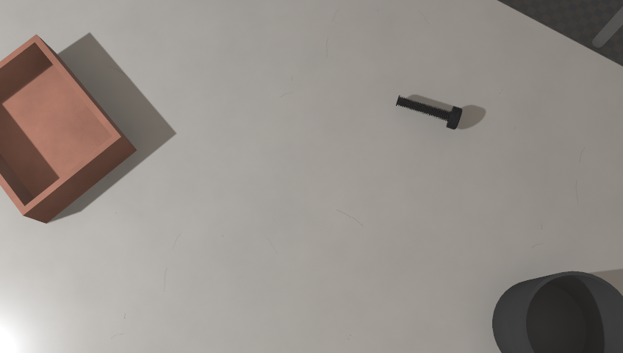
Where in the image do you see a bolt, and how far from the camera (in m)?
[433,111], 0.587 m

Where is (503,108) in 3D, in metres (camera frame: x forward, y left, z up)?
(0.600, -0.200, 0.071)

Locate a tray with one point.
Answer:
[51, 133]

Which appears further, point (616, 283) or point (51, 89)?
point (51, 89)

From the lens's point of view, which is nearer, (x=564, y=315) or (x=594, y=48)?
(x=564, y=315)

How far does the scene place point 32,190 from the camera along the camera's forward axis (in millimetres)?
599

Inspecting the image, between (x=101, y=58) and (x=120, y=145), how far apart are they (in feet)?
0.403

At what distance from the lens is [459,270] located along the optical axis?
1.843 ft

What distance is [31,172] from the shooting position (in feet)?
1.980

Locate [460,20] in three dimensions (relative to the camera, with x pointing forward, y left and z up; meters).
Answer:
(0.627, -0.161, 0.169)

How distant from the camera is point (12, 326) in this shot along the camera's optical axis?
22.37 inches

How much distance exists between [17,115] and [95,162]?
12.7cm

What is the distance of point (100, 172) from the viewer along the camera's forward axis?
58.9 cm

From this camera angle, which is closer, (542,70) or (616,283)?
(616,283)

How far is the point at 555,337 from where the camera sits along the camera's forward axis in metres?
0.539

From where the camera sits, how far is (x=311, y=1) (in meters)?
0.641

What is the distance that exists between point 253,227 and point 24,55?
0.296 meters

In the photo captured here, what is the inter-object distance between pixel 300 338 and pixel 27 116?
373 mm

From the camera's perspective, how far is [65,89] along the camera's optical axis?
62.5cm
